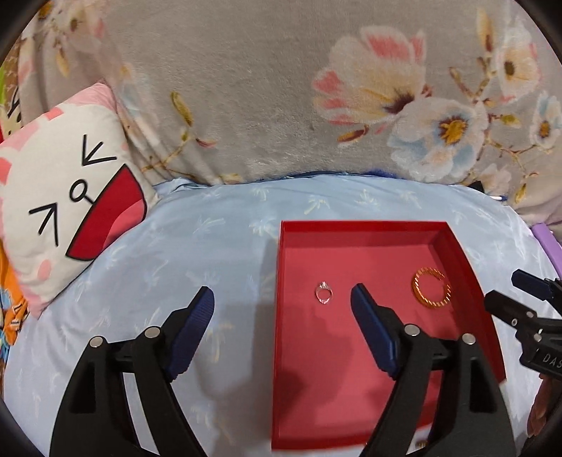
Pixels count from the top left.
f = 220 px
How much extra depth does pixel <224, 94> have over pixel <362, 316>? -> 7.4 inches
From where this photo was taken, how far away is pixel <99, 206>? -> 10.2 inches
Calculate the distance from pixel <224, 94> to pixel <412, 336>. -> 14.1 inches
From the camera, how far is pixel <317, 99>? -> 11.2 inches
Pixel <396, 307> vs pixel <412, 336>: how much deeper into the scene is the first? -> 6.1 inches
